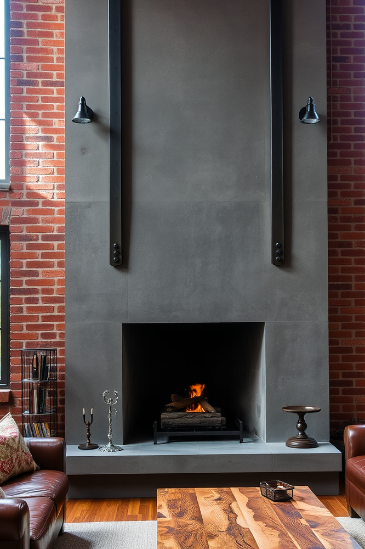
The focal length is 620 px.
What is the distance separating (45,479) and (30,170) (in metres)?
2.63

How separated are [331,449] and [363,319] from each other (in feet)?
3.94

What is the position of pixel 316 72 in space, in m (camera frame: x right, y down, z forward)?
(1.07, -1.61, 4.88)

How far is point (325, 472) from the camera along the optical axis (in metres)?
4.64

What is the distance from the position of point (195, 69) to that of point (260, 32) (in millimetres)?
602

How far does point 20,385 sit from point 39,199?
1.56 metres

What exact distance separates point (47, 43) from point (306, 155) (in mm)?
2372

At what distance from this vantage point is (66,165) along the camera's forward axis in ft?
15.8

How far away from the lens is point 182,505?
3.35m

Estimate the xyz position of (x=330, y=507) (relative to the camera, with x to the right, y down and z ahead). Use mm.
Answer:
(1048, 1649, 4368)

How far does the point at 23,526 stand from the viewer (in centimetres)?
271

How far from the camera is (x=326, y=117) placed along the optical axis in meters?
4.87

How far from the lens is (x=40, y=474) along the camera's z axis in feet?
12.4

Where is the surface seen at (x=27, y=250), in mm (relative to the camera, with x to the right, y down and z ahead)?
(-1293, -205, 5190)

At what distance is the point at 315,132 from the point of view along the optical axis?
191 inches

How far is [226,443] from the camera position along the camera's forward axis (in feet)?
15.8

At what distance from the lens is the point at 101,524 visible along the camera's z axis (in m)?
4.12

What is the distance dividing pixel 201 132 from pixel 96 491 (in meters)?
2.85
